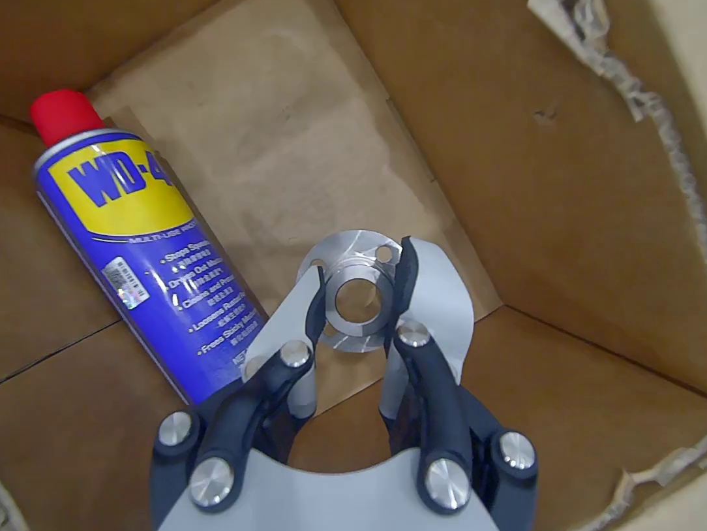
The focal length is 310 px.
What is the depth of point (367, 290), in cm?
13.0
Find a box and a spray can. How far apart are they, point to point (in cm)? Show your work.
Box: pixel (445, 91), depth ≈ 15.3 cm
Spray can: pixel (100, 182), depth ≈ 15.1 cm
Gap in the image plane ≈ 18.0 cm
Depth gap = 15.3 − 15.1 = 0.2 cm
Distance = √(gap in the image plane² + depth gap²) = √(18.0² + 0.2²) = 18.0 cm
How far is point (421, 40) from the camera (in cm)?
14.5
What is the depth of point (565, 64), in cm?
8.9
